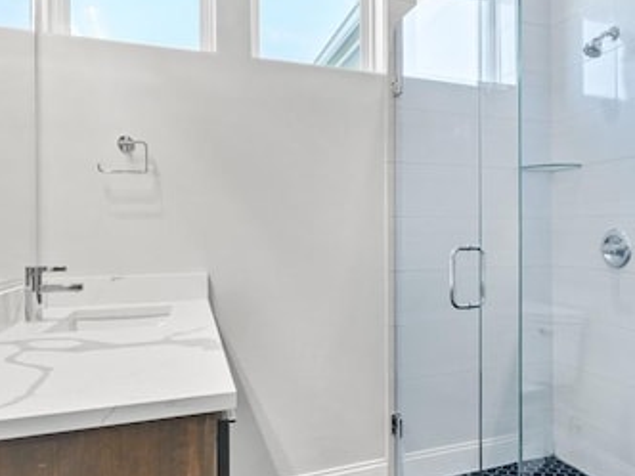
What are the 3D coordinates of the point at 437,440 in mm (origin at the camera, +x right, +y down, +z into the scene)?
(511, 851, 2247)

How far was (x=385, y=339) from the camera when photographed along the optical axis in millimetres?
2413

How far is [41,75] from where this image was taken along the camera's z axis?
79.7 inches

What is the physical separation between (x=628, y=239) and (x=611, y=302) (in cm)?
28

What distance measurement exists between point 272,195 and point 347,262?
1.39 ft

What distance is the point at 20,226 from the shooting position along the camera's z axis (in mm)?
1895

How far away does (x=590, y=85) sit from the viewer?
6.78 ft

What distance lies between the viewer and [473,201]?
1.98 metres

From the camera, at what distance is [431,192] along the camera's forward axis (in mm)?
2187

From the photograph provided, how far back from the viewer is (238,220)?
7.31ft

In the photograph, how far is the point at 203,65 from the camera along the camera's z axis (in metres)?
2.18

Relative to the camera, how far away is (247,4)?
7.27 feet

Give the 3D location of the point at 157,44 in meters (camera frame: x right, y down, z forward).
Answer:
(-0.58, -0.73, 2.18)

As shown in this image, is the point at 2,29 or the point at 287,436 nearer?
the point at 2,29

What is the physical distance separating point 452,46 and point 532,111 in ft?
1.33

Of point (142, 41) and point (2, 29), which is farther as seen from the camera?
point (142, 41)

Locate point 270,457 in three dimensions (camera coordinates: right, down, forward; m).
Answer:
(-0.17, 0.89, 2.28)

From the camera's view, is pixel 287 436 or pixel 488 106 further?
pixel 287 436

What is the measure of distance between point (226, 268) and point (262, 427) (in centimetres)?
66

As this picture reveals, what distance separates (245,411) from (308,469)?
0.38 m

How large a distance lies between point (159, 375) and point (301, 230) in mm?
1226
